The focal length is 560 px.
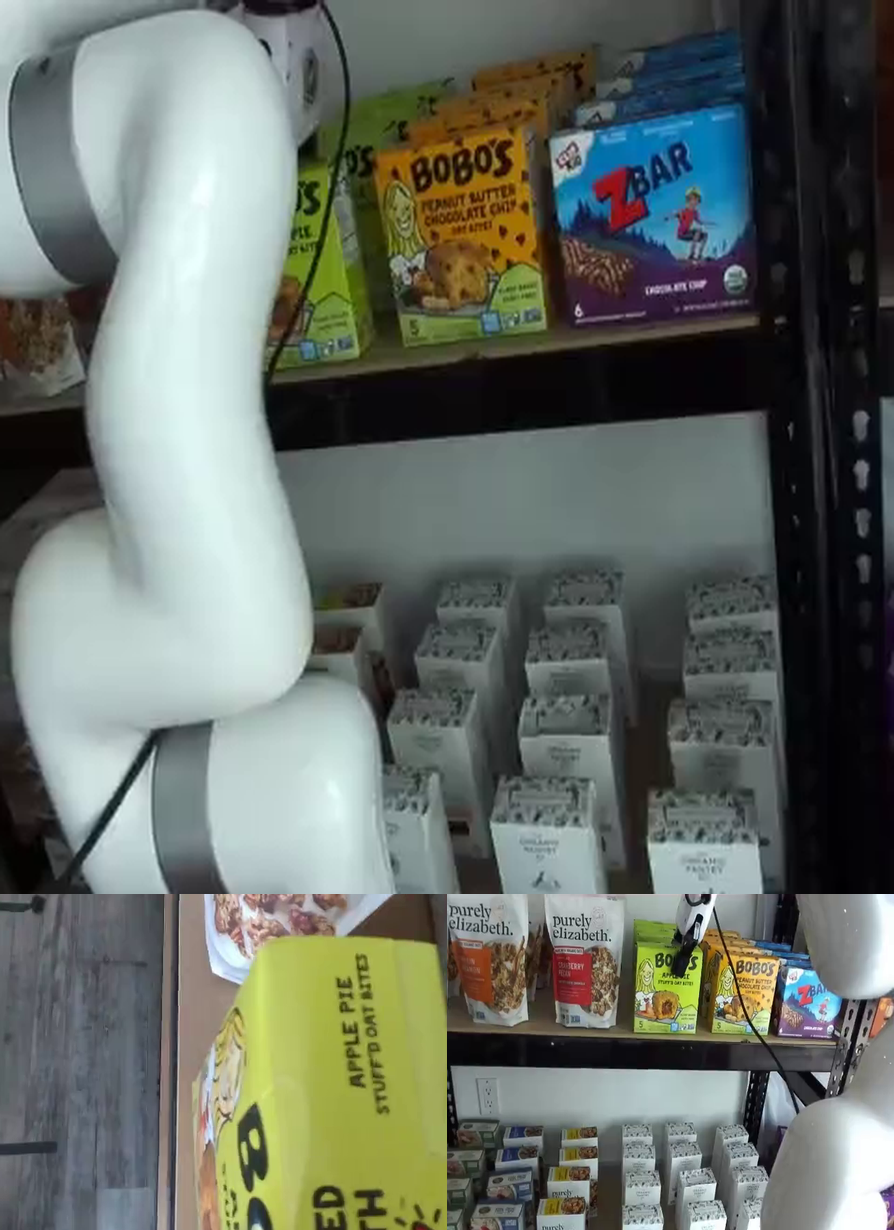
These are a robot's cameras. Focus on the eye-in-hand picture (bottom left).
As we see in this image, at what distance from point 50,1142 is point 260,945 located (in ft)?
2.626

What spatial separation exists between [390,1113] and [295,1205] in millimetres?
29

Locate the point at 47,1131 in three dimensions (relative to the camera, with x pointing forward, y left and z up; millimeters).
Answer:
(975, 302, -118)

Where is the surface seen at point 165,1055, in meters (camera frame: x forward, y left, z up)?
(0.961, 0.099, 0.012)

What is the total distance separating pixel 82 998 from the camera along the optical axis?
1.054 metres

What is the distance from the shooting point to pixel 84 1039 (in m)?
1.031

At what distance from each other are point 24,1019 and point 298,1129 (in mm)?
985

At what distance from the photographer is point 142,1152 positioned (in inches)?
38.76

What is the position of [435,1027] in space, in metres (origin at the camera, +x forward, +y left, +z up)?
(0.131, -0.049, 0.008)

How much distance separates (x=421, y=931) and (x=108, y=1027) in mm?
779

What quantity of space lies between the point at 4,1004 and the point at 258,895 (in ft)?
2.932

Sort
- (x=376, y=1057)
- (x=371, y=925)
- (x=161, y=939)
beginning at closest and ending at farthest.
(x=376, y=1057)
(x=371, y=925)
(x=161, y=939)

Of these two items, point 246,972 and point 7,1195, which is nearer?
point 246,972

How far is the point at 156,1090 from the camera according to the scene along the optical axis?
1.020m

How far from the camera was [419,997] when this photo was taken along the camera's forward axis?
0.440 ft

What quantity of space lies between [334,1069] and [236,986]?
0.184 metres

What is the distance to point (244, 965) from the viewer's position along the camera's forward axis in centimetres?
27.8

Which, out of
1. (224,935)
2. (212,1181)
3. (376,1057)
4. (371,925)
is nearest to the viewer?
(376,1057)

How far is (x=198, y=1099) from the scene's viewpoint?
0.252 m

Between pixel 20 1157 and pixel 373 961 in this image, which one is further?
pixel 20 1157

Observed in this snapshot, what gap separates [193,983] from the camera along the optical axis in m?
0.302

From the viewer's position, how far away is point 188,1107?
0.281 meters

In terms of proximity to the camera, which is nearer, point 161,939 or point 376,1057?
point 376,1057
